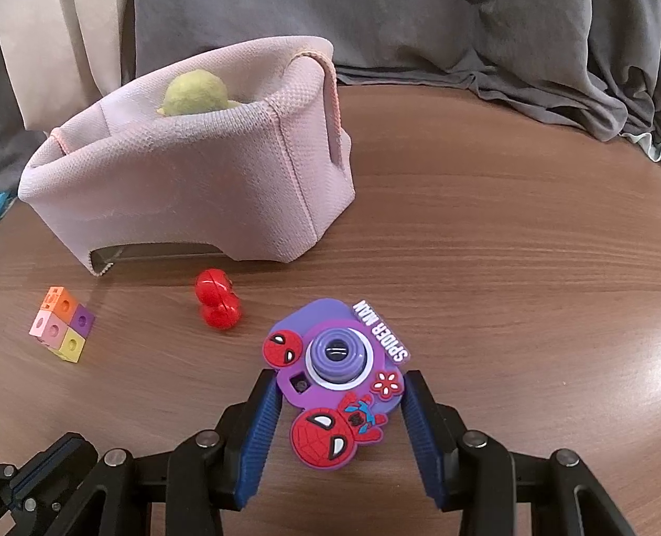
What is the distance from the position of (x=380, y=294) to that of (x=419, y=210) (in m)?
0.078

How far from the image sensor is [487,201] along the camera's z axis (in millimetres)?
222

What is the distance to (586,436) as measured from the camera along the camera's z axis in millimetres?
107

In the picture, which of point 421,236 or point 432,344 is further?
point 421,236

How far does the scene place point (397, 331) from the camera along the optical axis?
16.3 cm

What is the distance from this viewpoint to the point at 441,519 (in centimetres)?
9.9

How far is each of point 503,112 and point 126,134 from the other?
403 millimetres

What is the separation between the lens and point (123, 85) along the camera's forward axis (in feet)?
1.294

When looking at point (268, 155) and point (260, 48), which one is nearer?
point (268, 155)

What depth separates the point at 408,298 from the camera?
6.91 inches

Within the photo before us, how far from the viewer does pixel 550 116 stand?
12.15 inches

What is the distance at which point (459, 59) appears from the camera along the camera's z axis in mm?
373

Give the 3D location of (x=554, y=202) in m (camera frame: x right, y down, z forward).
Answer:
(0.186, -0.059, 0.217)

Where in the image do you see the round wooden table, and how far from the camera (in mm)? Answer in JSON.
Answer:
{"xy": [507, 244], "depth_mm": 193}

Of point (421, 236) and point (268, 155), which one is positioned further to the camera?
point (421, 236)

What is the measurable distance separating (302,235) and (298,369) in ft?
0.289

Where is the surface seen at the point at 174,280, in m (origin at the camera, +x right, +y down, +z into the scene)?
(-0.109, 0.007, 0.205)

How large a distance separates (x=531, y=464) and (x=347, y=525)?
84mm
